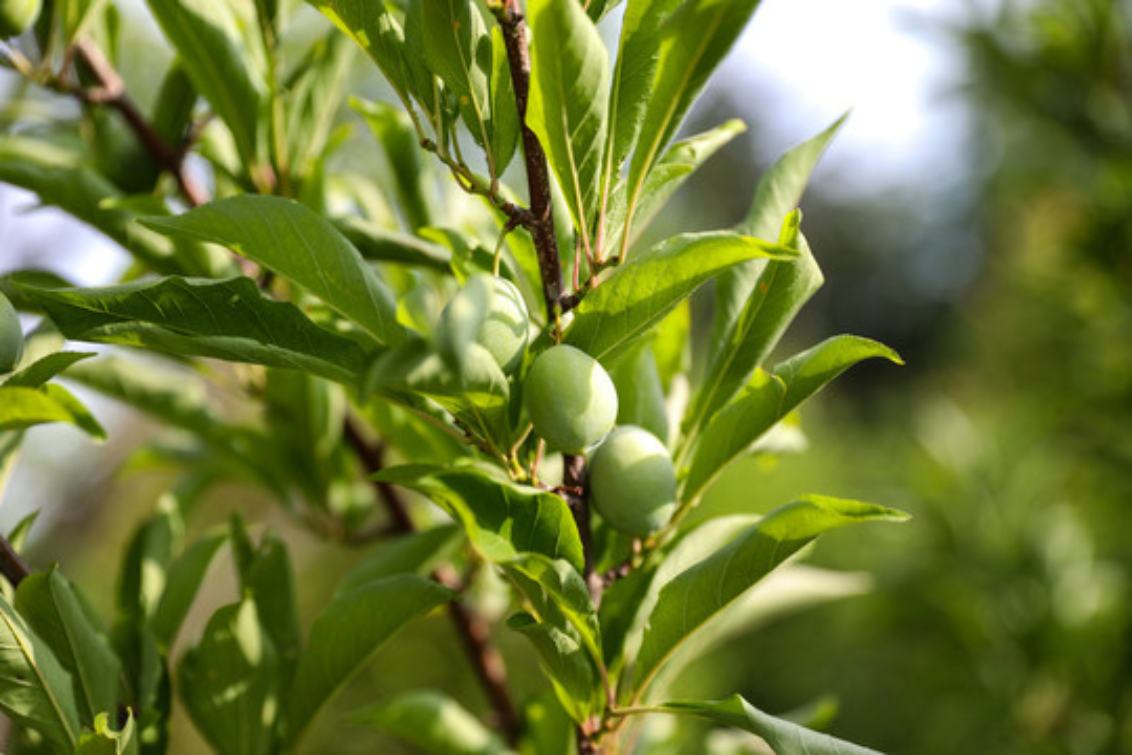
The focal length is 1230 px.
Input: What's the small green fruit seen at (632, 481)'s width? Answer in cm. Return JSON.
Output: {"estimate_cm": 1.8}
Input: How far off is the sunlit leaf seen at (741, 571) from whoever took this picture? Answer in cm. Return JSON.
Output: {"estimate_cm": 25.9}
